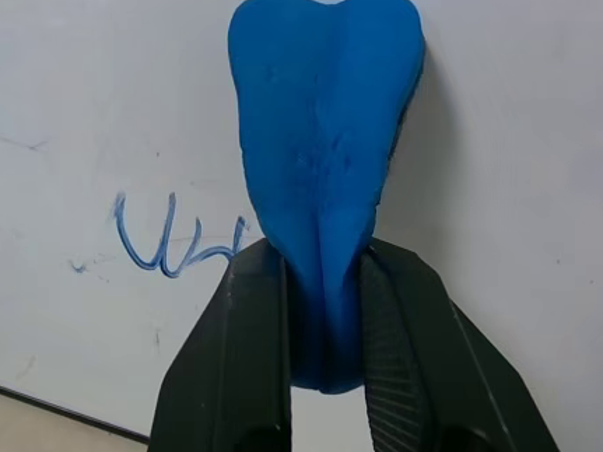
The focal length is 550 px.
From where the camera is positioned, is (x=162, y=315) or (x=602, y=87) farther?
(x=162, y=315)

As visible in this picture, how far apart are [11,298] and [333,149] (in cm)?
12.8

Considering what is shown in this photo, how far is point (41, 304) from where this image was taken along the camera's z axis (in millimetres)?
166

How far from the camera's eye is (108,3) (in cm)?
11.0

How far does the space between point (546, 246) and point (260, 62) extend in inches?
2.82

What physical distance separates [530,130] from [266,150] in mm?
52

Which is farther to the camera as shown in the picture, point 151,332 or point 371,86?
point 151,332

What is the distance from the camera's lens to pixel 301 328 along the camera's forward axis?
0.298 feet

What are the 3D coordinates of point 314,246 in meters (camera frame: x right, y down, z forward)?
(0.002, 0.003, 0.091)

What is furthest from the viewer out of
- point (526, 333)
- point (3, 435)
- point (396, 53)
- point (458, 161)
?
point (3, 435)

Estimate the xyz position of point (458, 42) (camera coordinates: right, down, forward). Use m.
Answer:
(0.029, -0.034, 0.102)

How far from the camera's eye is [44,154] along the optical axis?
5.30 inches

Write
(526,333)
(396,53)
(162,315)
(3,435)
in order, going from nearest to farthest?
(396,53) < (526,333) < (162,315) < (3,435)

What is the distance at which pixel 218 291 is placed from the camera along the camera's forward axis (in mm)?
80

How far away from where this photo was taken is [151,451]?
5.9cm

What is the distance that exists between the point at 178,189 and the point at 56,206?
1.48 inches

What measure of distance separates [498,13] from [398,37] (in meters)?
0.021

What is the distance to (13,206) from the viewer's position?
0.146 m

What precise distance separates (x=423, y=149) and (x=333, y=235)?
3.4 cm

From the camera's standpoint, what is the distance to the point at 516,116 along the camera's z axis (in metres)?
0.106

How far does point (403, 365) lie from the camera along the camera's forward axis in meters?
0.070

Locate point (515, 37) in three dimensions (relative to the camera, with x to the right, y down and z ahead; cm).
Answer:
(3.8, -3.3, 9.9)

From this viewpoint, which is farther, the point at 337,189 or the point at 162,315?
the point at 162,315
